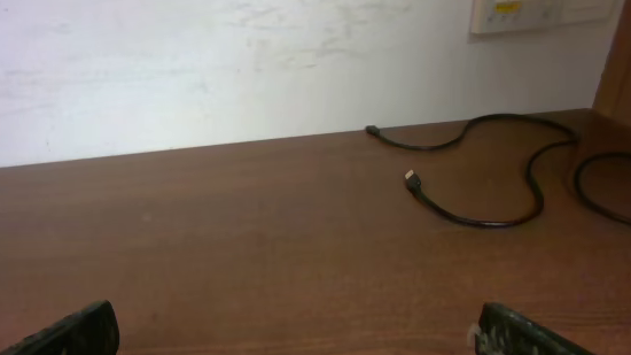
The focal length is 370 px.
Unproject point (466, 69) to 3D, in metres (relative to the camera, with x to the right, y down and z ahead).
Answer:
(0.243, -0.174, 0.613)

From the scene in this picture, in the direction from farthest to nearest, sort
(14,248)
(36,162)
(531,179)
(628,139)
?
(36,162) → (628,139) → (531,179) → (14,248)

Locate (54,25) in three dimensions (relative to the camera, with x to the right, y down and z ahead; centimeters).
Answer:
(-36.7, -21.3, 50.4)

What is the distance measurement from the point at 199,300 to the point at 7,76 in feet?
1.585

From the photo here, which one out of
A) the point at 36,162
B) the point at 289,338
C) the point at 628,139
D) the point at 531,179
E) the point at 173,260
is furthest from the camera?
the point at 36,162

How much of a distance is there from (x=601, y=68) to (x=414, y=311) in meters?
0.599

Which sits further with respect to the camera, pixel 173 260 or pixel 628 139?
pixel 628 139

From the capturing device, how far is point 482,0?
55.3 centimetres

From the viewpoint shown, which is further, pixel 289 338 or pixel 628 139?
pixel 628 139

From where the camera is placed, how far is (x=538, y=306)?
303 millimetres

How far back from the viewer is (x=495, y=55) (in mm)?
608

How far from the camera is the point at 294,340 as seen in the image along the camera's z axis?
0.934ft

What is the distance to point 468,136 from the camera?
594mm

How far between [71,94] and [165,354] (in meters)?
0.460

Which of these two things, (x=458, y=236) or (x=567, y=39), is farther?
(x=567, y=39)

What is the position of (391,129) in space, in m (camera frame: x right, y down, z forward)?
(0.128, -0.081, 0.635)

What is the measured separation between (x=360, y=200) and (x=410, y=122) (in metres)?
0.254

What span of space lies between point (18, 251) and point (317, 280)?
34.1cm

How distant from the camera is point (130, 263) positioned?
0.370 m

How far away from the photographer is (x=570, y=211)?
1.345ft

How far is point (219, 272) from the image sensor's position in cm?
35.4

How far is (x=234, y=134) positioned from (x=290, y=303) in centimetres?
36.9

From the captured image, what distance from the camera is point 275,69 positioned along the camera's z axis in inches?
22.59
